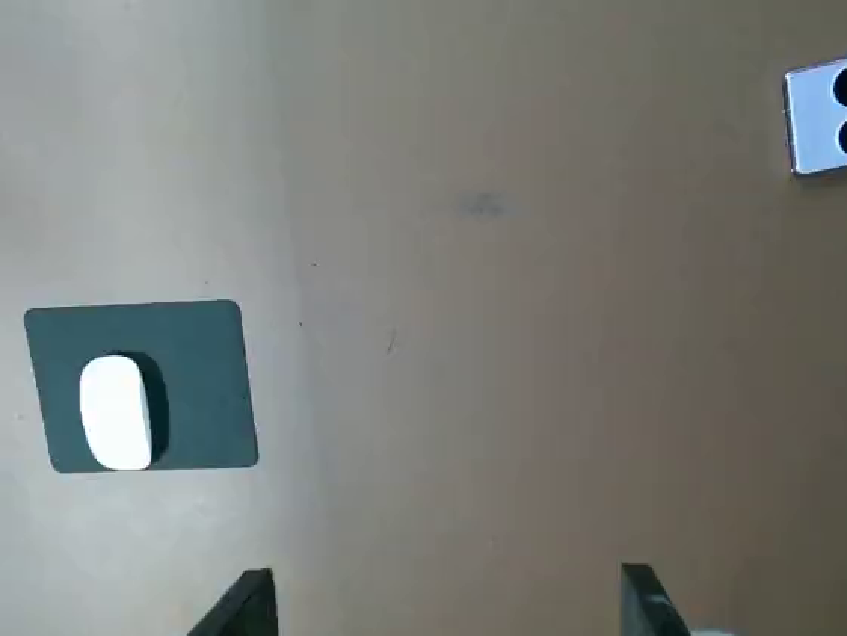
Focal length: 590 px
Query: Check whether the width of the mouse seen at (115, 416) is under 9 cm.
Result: yep
